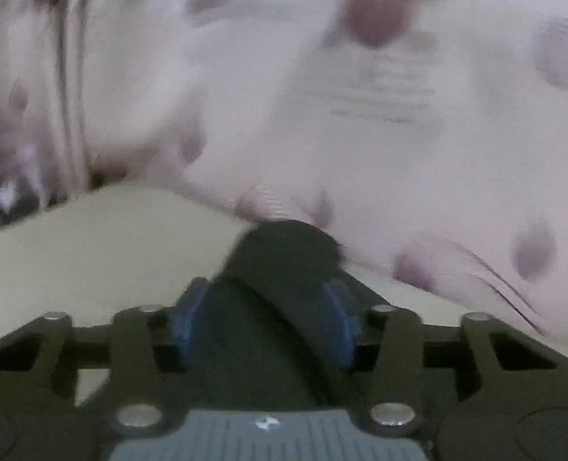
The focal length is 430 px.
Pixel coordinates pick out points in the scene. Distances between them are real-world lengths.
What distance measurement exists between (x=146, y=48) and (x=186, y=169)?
8.19 inches

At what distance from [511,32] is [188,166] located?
51.4cm

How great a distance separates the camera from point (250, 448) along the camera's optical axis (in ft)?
0.175

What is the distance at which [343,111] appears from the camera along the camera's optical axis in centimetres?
46.3

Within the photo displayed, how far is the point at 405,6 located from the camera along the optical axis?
384 millimetres

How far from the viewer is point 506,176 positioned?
0.447m

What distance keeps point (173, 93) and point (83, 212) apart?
0.773 feet

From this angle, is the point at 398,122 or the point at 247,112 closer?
the point at 398,122

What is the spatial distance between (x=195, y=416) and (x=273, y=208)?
572mm

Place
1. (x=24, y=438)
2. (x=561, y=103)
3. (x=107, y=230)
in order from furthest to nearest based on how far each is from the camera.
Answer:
(x=107, y=230) → (x=561, y=103) → (x=24, y=438)

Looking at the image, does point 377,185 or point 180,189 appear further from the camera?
point 180,189

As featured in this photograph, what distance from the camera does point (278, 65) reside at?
53.9 cm

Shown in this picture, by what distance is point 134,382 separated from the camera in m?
0.065

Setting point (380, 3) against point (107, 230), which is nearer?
point (380, 3)

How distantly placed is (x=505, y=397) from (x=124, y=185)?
29.38 inches

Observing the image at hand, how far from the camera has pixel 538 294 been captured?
47.8 centimetres

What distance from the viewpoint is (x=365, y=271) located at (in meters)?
0.580

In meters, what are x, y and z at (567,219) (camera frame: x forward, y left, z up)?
(0.428, -0.335, 0.006)

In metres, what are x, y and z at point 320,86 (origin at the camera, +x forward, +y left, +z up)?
(0.519, -0.048, 0.181)

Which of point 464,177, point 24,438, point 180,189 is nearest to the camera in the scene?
point 24,438

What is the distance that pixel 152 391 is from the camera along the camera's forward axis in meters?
0.063

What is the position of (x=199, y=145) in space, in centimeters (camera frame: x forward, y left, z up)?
(65.4, 13.2, 13.3)

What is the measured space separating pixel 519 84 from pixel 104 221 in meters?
0.586
